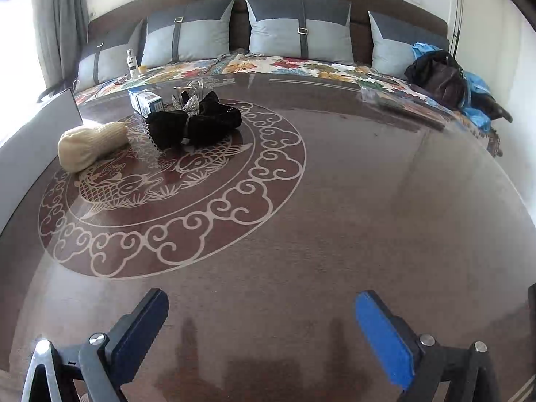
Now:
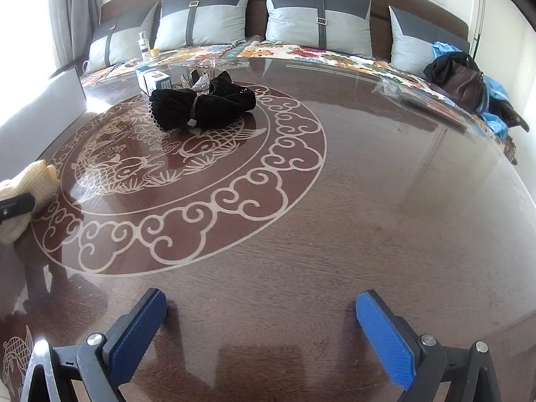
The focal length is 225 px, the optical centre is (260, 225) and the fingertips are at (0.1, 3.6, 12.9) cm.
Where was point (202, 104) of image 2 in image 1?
[193, 124]
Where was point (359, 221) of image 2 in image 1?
[341, 221]
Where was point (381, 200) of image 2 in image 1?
[363, 202]
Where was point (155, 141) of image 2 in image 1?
[152, 159]
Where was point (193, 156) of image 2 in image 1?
[188, 172]
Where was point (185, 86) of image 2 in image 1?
[176, 106]
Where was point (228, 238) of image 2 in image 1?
[223, 240]
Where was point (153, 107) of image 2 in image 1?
[150, 129]
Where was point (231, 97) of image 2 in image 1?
[219, 117]
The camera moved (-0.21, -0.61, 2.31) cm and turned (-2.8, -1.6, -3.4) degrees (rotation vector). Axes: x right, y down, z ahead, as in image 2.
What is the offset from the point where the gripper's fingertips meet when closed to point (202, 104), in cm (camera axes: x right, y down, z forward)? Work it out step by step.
Match in image 1: (193, 124)
Lens distortion: too large to triangulate
Depth by eye ~ 18.7 cm
Right of the camera ~ -5.5 cm
Down from the camera ~ -11.6 cm
From the fingertips = (right, down, depth) - fingertips = (-5.5, -11.6, 18.7) - (0.1, 3.6, 12.9) = (-5.6, -15.2, 5.8) cm
Between the fingers? no
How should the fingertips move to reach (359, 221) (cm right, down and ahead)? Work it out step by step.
Match in image 1: (341, 221)
Lens distortion: too large to triangulate
Depth by eye ~ 14.3 cm
Right of the camera ~ 6.8 cm
Down from the camera ~ -0.3 cm
From the fingertips = (right, down, depth) - fingertips = (6.8, -0.3, 14.3) - (0.1, 3.6, 12.9) = (6.7, -3.9, 1.4) cm
Between the fingers? no
